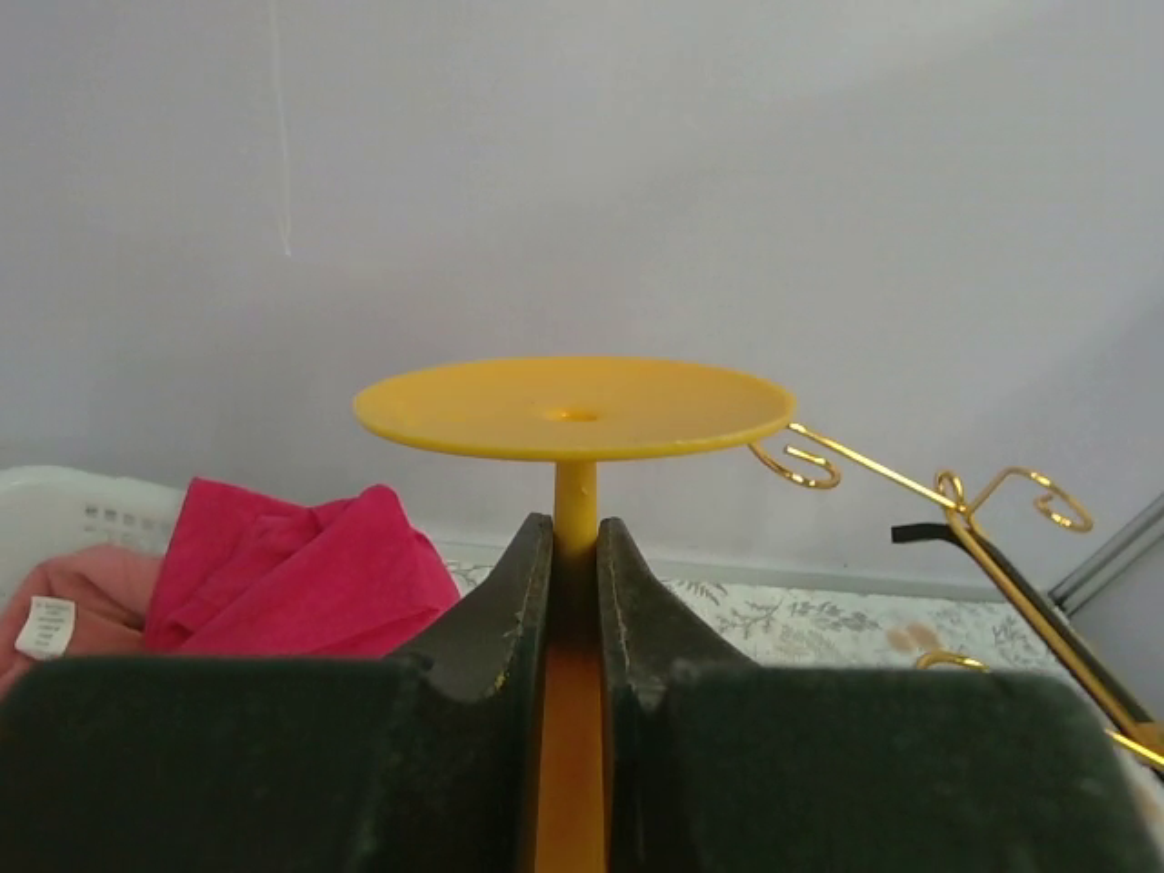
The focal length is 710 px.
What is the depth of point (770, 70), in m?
0.413
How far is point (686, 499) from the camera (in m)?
0.647
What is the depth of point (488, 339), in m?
0.493
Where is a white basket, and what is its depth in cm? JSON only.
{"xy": [59, 510], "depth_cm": 40.2}
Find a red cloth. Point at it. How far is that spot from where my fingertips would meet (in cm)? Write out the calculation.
Where the fingertips would meet: at (568, 534), depth ≈ 14.9 cm
Red cloth: at (264, 573), depth ≈ 38.6 cm
Ahead = object depth − fingertip depth = 38.6 − 14.9 = 23.7 cm
Right of the fingertips ≈ -17.3 cm
Down from the fingertips ≈ 5.1 cm
Straight-line distance = √(ahead² + right² + down²) = √(23.7² + (-17.3)² + 5.1²) = 29.8 cm
